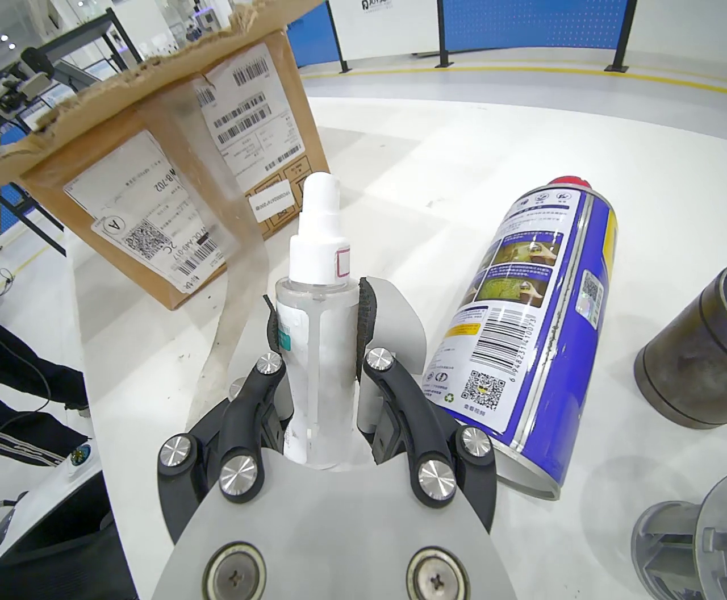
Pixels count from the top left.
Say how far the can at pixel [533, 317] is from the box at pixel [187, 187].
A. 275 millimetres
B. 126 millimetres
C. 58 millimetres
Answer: A
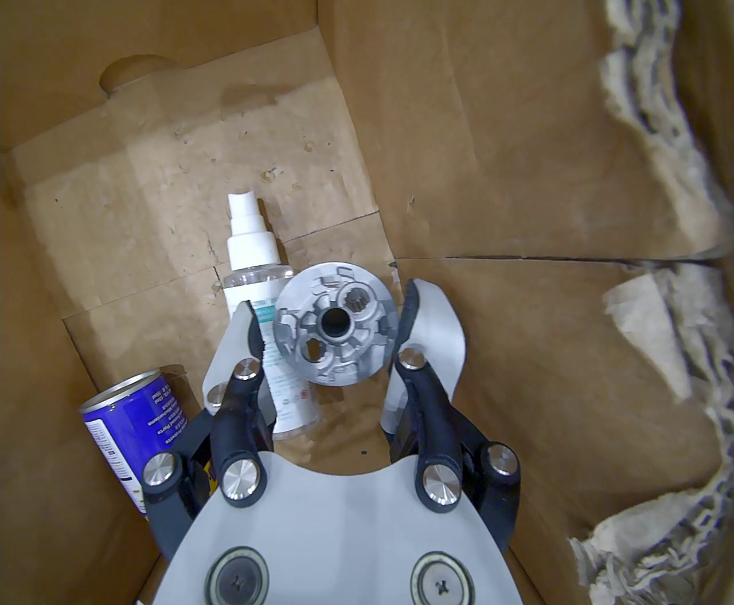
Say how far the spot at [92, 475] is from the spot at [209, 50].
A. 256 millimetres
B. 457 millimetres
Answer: A
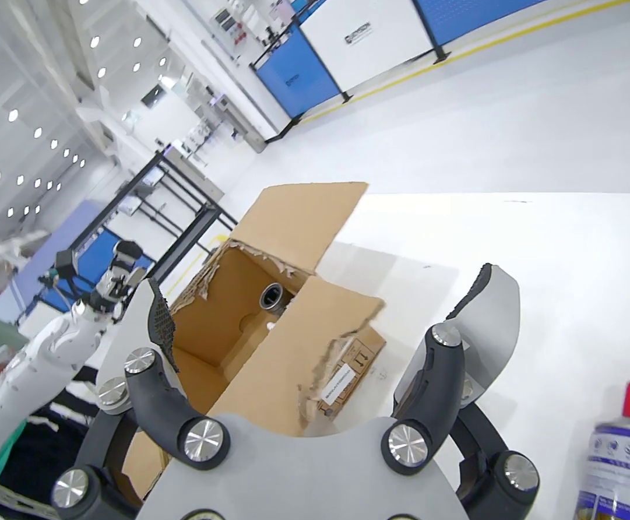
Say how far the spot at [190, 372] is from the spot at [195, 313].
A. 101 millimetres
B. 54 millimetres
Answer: A
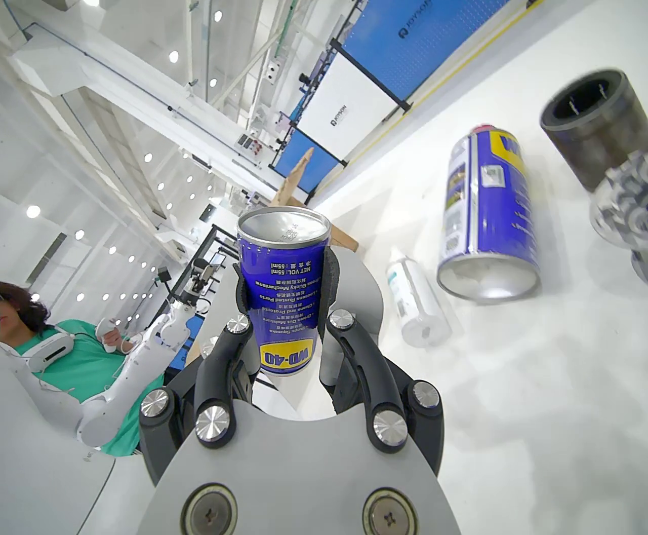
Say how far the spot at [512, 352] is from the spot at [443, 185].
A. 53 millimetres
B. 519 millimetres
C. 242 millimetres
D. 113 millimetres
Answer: C
